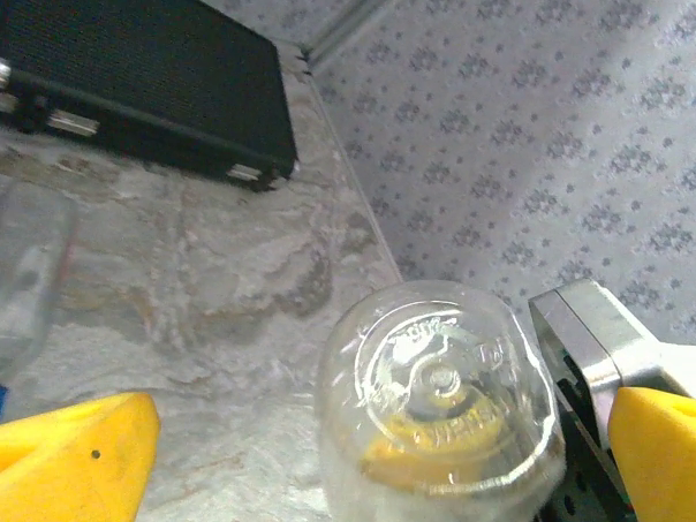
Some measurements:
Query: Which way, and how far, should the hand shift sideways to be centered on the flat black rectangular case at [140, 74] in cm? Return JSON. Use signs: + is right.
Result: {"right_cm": -22.1}
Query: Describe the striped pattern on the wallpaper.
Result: The wallpaper isn't striped; it has a floral pattern of small grey-blue flowers.
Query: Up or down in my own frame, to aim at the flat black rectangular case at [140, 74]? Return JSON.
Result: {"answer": "up"}
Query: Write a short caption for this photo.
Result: Upturned clear container between yellow gripper fingers
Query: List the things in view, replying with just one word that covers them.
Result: Objects
